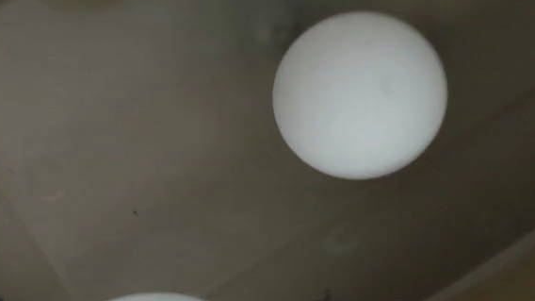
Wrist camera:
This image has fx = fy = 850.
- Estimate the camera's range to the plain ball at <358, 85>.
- approximately 19.7cm
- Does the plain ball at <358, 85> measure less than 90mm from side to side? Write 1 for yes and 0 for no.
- 1
